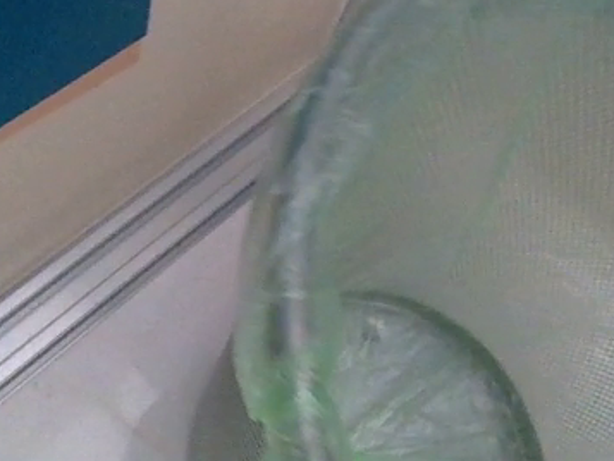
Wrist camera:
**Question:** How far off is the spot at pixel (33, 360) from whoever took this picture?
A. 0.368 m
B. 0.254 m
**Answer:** A

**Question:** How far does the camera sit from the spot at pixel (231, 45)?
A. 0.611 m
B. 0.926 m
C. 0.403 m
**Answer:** C

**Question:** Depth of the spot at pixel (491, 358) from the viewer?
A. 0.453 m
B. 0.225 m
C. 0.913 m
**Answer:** A

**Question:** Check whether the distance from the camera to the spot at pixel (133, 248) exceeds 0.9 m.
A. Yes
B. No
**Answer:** B

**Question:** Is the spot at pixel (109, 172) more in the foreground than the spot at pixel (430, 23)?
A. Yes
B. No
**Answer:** B

